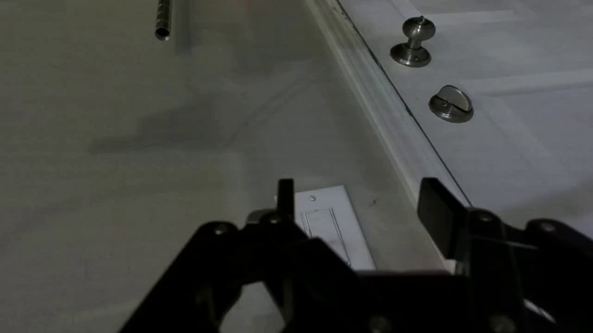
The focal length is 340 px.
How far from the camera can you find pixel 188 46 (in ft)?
1.779

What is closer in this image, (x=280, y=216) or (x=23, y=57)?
(x=280, y=216)

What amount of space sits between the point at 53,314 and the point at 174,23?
0.478 metres

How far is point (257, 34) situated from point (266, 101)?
177mm

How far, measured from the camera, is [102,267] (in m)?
0.314

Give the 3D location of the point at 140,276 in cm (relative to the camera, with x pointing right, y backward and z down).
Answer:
(-14.4, -31.1, 9.9)

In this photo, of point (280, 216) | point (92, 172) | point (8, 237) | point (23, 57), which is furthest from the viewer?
point (23, 57)

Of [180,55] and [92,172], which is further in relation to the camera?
[180,55]

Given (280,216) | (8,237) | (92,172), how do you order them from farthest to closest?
(92,172) > (8,237) > (280,216)

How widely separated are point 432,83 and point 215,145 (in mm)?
348

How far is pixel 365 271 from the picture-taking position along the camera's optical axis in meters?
0.318

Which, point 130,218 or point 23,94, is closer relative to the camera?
point 130,218

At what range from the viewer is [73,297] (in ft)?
0.974

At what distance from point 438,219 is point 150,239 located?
28.3cm

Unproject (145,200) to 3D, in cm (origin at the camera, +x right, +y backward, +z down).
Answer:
(-16.3, -36.1, 3.5)

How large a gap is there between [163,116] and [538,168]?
1.579 ft

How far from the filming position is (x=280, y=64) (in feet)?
1.729

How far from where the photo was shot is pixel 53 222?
33.9cm

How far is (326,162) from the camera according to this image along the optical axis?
0.405 m

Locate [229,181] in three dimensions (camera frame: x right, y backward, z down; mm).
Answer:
(-78, -380, 16)

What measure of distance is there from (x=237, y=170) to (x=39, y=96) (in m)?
0.294

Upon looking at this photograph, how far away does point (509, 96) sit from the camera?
51.8 cm

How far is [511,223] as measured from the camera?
1.226 feet
